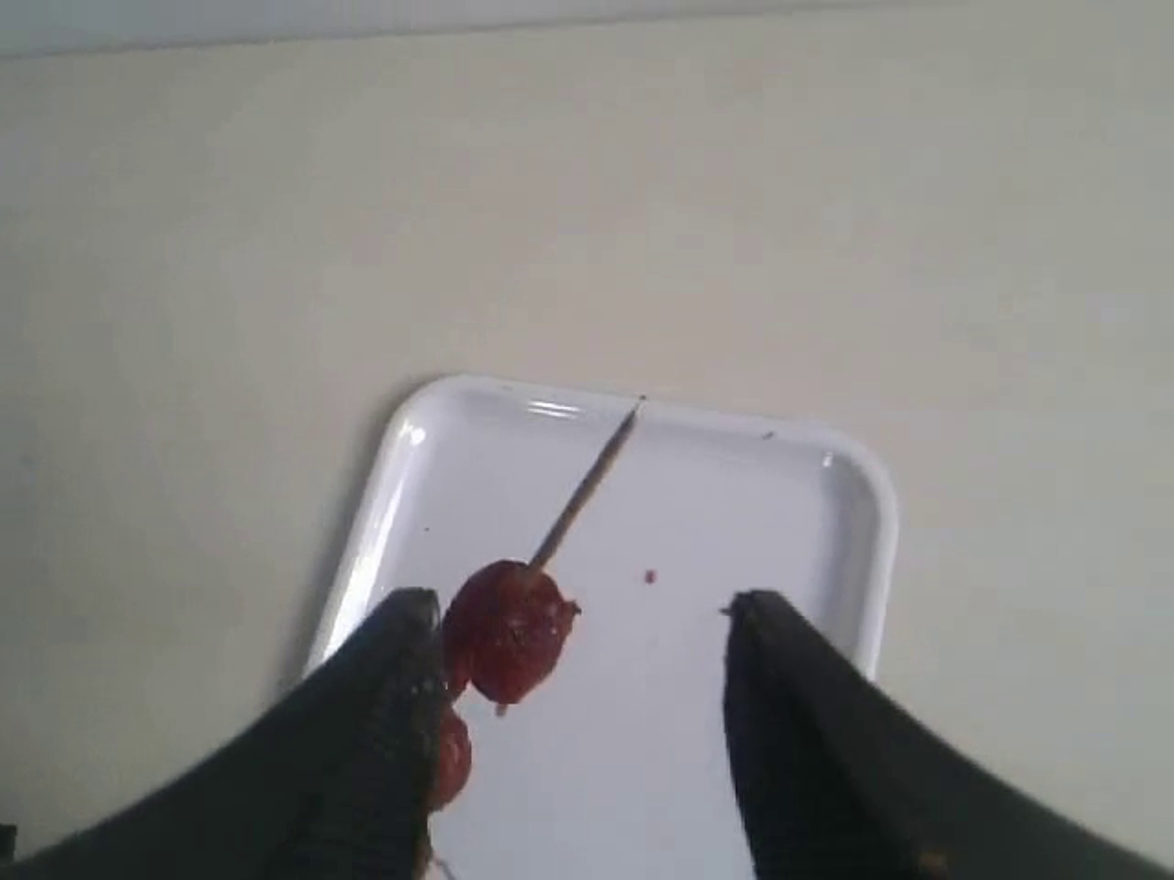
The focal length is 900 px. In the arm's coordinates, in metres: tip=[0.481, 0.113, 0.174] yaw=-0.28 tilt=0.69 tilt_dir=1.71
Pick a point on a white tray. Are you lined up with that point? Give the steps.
White tray: pixel (600, 778)
Where the gripper would land if lowered straight down: (763, 651)
Offset right in the picture ≈ -0.056 m
Offset up in the picture ≈ -0.042 m
Picture right, in the arm's axes = (cos(yaw), sin(yaw)) = (cos(-0.28), sin(-0.28)) = (0.961, -0.276)
Picture up, in the arm's axes = (-sin(yaw), cos(yaw)) = (0.276, 0.961)
Move = offset right · picture right + offset up · picture up = -0.056 · (0.961, -0.276) + (-0.042) · (0.276, 0.961) = (-0.065, -0.025) m
Target = tip + move = (0.481, 0.113) + (-0.065, -0.025) = (0.416, 0.088) m
Length of the move = √((-0.065)² + (-0.025)²) = 0.070 m
Lined up (within 0.02 m)? 0.070 ≥ 0.02, so no
